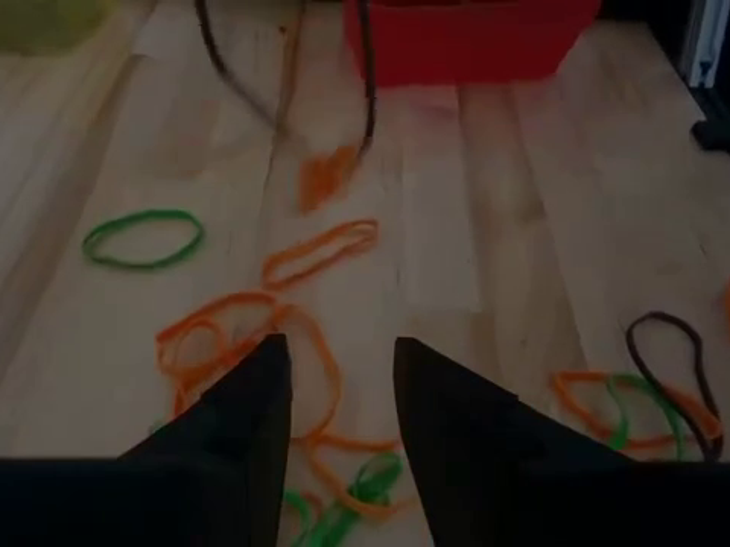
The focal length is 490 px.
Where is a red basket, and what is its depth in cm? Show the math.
Location: (484, 40)
Opposite edges: (374, 43), (572, 43)
Apparent span = 572 - 374 = 198 px
Actual span ~ 15.8 cm
Depth = focal length * actual span / apparent span = 490 * 15.8 / 198 = 39.1 cm
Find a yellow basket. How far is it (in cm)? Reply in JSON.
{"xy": [34, 28], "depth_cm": 40.1}
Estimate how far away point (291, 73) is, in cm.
40.9
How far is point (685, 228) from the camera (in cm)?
31.3
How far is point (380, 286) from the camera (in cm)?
28.3
